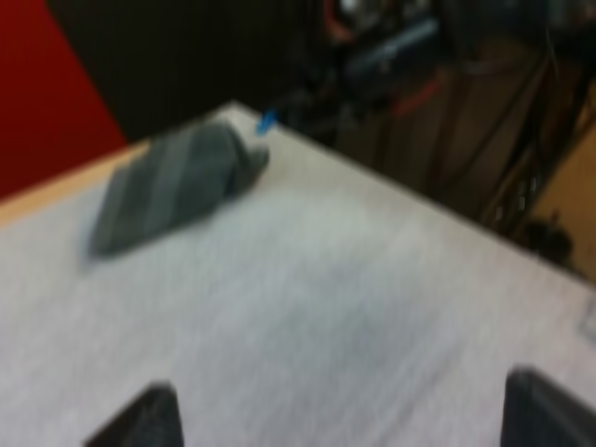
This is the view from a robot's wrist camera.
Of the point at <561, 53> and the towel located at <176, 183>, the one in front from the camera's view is the towel located at <176, 183>.
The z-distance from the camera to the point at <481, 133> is 127.5 centimetres.
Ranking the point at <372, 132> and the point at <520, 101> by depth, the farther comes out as the point at <372, 132>.
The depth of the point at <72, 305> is 45.2 centimetres.
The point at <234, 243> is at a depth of 53.8 centimetres.
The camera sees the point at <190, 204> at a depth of 58.0 centimetres.
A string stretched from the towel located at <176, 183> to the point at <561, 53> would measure 71.7 centimetres.
